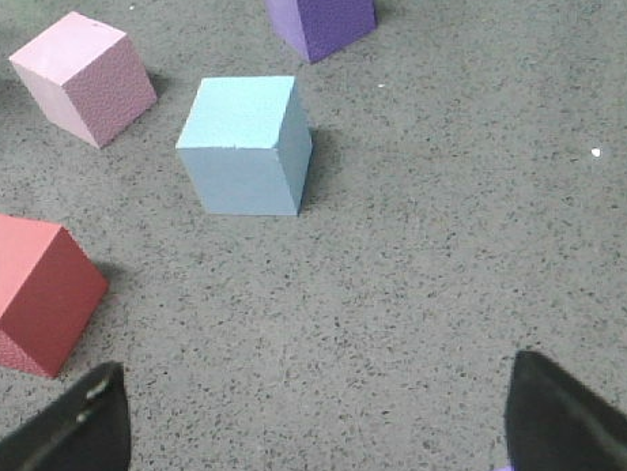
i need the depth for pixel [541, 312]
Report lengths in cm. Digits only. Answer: 34.3
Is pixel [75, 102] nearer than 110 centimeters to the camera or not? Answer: yes
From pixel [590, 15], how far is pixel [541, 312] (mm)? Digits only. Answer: 249
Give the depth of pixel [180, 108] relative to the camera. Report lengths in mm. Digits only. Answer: 491
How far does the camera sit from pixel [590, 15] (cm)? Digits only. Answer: 47.5
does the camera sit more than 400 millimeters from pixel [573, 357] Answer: no
